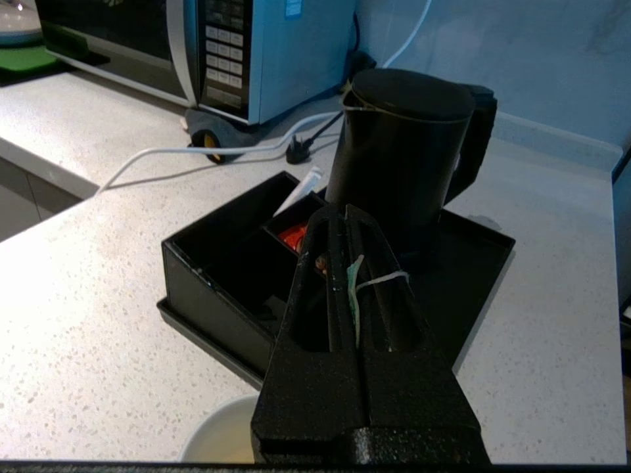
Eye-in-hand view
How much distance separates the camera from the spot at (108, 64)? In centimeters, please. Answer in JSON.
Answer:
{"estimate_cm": 72.0}
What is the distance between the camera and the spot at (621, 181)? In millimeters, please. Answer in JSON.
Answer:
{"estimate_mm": 780}
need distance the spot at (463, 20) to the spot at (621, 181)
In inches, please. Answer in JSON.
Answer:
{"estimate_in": 16.0}
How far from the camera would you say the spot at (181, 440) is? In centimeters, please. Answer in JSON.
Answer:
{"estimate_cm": 30.1}
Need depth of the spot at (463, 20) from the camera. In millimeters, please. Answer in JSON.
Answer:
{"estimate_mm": 758}
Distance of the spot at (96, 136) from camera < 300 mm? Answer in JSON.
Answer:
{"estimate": false}
